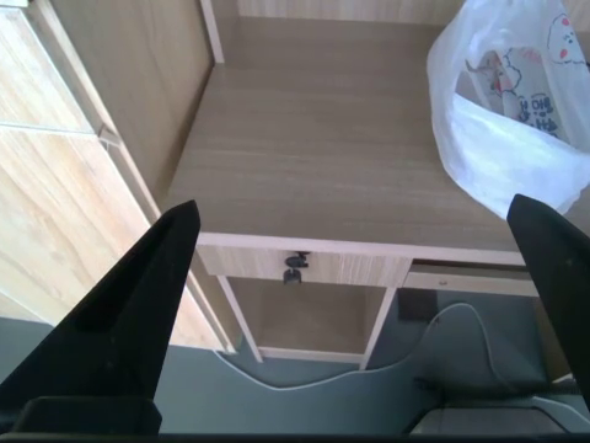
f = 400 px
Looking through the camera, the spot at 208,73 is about 651 mm away.
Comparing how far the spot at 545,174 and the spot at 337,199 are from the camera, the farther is the spot at 337,199.
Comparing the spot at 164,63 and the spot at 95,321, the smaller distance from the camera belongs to the spot at 95,321.
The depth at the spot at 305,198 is 503 mm.
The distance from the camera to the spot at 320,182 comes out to 517 mm.
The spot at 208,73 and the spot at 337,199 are 315 mm apart.
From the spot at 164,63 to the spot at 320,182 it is 243 mm.
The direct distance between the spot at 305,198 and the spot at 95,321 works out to 424 mm.
